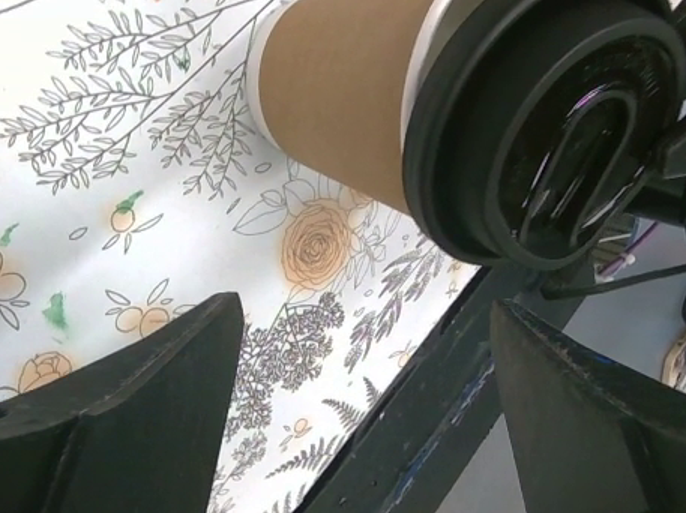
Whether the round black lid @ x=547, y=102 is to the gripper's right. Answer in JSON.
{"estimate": true}
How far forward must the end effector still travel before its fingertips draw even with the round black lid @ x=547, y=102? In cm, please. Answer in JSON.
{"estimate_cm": 2}
